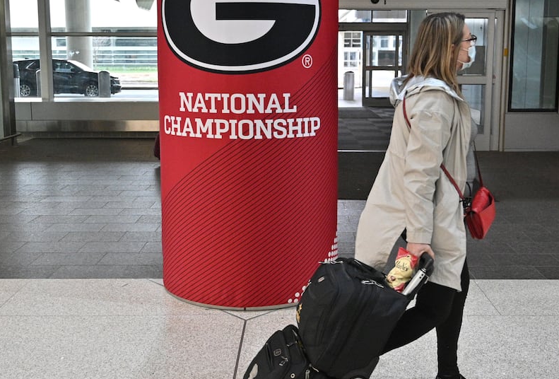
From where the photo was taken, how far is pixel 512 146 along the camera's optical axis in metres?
11.4

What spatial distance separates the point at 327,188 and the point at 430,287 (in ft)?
4.88

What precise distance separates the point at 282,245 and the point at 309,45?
3.78 feet

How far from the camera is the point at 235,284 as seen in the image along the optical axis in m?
4.22

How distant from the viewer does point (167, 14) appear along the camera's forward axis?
4.09 m

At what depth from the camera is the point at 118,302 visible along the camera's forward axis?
446 cm

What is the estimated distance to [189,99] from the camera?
4111 mm

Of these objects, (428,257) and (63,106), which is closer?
(428,257)

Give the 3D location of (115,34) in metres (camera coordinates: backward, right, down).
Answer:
(-13.63, -3.11, -2.95)

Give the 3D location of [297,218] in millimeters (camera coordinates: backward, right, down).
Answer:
(-4150, 104, 167)

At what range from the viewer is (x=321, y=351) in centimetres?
253

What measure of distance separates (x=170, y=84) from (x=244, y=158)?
647mm

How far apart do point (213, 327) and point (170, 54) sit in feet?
5.15

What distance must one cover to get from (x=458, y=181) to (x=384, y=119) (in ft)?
45.8

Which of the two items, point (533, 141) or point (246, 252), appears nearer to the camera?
point (246, 252)

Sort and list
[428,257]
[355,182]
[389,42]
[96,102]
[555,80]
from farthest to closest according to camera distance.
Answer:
[389,42], [96,102], [555,80], [355,182], [428,257]

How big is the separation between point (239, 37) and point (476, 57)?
333 inches

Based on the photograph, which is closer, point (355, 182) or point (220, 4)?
point (220, 4)

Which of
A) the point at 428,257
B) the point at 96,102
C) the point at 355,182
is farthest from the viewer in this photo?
the point at 96,102

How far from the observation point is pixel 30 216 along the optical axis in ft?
22.6

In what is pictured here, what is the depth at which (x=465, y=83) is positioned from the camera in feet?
37.1

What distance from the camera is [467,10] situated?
1114 cm

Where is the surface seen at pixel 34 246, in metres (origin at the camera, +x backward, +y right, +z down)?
(-5.85, -1.96, 0.45)
